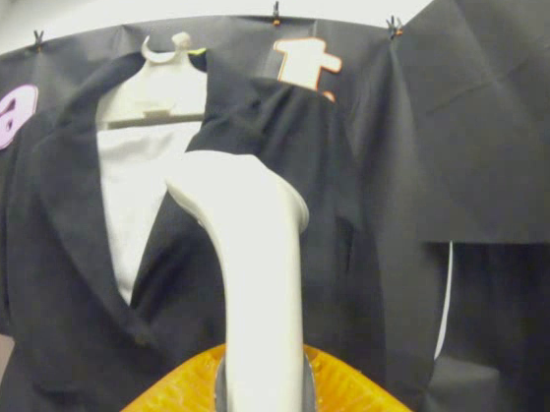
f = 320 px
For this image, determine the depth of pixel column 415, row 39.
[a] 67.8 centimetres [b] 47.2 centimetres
a
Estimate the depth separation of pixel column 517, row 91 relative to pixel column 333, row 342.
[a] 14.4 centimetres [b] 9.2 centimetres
a
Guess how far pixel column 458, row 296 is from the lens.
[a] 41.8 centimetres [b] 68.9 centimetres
b
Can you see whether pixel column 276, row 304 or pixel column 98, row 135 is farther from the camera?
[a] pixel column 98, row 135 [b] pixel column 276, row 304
a
